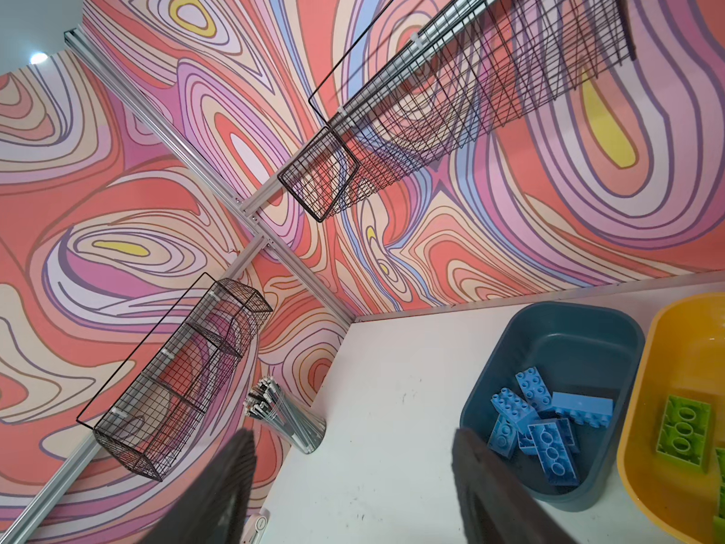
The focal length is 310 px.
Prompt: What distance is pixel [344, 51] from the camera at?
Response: 470 millimeters.

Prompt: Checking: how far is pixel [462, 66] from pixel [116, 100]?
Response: 785 millimeters.

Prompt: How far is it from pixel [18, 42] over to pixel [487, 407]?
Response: 1073 millimeters.

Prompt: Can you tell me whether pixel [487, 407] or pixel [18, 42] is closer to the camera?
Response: Pixel [487, 407].

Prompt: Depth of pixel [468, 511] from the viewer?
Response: 85 millimeters.

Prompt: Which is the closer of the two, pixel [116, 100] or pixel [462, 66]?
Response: Pixel [462, 66].

